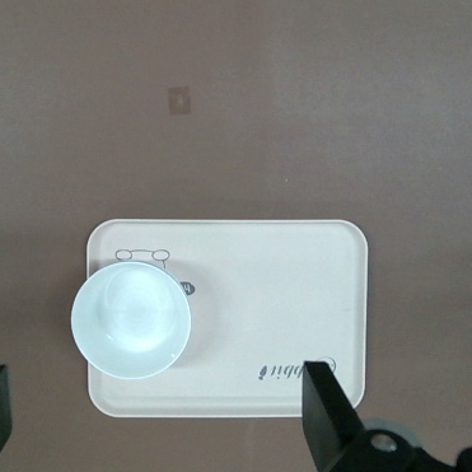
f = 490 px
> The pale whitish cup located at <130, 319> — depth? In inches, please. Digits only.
20.9
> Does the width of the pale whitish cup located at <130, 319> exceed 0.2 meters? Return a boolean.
false
